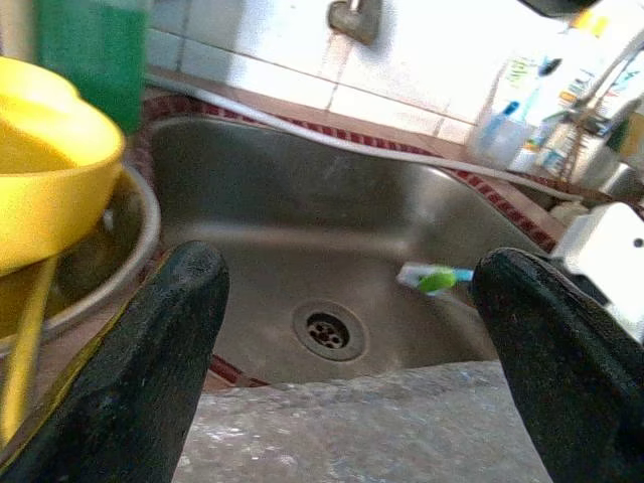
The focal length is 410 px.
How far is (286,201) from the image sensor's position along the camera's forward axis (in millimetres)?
488

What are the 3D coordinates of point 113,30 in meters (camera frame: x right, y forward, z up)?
(-0.125, 0.239, 0.124)

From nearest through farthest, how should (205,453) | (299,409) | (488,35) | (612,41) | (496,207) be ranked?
1. (205,453)
2. (299,409)
3. (496,207)
4. (488,35)
5. (612,41)

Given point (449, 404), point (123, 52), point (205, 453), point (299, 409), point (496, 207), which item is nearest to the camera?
point (205, 453)

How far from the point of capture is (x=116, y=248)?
0.613 feet

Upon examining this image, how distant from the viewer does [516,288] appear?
0.086 meters

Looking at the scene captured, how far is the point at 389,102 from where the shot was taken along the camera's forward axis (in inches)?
22.19

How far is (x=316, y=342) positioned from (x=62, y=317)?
0.301 metres

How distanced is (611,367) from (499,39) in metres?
0.625

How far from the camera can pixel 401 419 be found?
0.489 ft

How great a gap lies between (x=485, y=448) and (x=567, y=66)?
578 millimetres

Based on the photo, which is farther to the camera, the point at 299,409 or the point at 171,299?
the point at 299,409

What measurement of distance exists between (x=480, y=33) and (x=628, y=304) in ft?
1.547

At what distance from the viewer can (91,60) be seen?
244 millimetres

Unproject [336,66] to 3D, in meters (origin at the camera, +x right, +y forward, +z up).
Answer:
(0.015, 0.503, 0.216)

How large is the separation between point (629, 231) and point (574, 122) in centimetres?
58.3

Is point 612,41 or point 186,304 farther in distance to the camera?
point 612,41

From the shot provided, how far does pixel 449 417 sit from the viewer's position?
0.157m

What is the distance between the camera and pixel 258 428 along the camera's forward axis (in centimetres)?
12.7

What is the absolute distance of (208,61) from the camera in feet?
1.457

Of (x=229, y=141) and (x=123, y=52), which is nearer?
(x=123, y=52)

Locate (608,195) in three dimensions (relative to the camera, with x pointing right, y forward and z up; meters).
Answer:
(0.561, 0.795, 0.089)

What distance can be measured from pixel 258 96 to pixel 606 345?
1.537 feet
